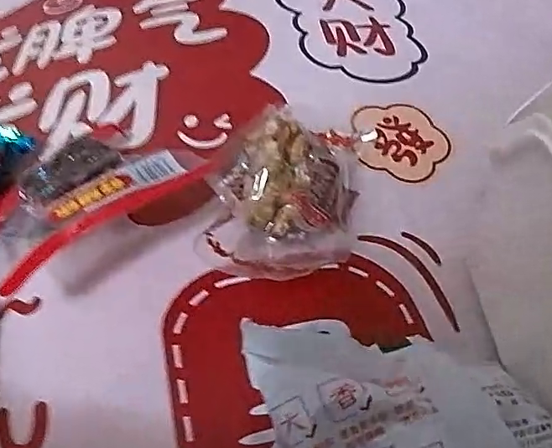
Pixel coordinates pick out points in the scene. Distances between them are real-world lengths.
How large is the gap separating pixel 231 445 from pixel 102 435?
0.146 ft

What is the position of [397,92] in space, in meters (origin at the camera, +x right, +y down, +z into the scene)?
(0.062, -0.072, 0.266)

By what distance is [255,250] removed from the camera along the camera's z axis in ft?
0.597

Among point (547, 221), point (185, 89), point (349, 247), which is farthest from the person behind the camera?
point (185, 89)

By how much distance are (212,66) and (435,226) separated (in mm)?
157

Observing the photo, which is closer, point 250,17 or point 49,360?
point 49,360

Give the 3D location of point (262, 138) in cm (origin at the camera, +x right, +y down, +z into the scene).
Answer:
(-0.6, -3.3, 19.7)

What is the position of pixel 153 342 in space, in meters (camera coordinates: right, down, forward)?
(-0.044, 0.040, 0.175)

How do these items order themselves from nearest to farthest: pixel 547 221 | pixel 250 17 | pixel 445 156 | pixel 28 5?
pixel 547 221
pixel 445 156
pixel 250 17
pixel 28 5

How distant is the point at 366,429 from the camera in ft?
0.339

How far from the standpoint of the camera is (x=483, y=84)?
276 mm

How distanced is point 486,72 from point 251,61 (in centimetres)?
13.8

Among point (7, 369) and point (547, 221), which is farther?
point (7, 369)

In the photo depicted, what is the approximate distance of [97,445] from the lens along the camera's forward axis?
152 millimetres

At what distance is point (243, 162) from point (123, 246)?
0.059 m

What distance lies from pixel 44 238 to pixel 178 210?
6.5cm

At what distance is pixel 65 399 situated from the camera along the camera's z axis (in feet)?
0.533

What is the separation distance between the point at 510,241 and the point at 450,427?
6.9 cm

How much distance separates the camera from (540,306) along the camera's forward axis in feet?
0.423

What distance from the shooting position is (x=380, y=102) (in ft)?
0.851

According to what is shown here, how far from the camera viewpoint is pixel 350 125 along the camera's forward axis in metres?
0.246

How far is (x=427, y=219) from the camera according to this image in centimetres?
20.9

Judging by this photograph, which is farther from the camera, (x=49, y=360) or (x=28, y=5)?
(x=28, y=5)
